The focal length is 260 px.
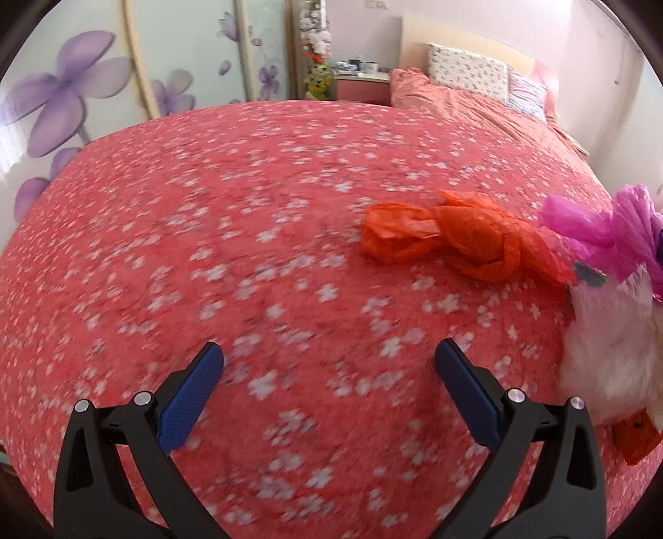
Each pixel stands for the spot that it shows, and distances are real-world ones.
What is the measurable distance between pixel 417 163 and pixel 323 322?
17.0cm

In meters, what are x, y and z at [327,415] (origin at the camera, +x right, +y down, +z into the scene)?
(-0.001, 0.061, 0.096)

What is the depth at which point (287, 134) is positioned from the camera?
23.7cm

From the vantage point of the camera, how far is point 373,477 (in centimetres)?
7.9

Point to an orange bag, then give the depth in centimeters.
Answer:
[456,240], 13.3 centimeters

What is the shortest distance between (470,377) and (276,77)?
2.092 meters

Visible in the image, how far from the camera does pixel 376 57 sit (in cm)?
153.5

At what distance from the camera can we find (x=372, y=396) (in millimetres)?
101

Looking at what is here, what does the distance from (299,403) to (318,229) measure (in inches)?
3.97

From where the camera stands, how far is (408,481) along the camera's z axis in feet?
0.253

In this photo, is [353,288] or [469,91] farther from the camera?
[469,91]

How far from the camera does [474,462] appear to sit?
7.8 cm

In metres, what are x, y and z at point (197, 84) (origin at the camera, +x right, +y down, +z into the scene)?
(-0.592, -0.826, 0.792)

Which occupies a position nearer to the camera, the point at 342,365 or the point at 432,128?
the point at 342,365

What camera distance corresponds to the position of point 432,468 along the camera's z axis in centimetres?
7.9

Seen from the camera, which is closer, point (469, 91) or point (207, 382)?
point (207, 382)

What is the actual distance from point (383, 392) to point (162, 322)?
0.392 ft

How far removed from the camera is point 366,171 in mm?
196
